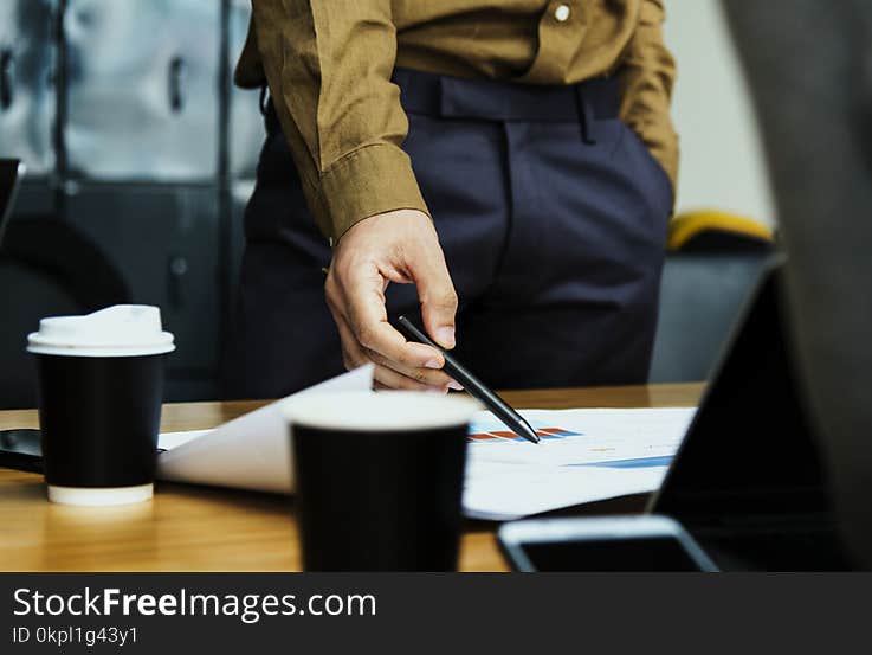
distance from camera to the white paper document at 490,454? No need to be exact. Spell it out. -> One hundred fourteen centimetres.
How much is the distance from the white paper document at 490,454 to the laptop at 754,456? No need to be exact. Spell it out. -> Twenty-six centimetres.
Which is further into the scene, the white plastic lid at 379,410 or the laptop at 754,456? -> The laptop.
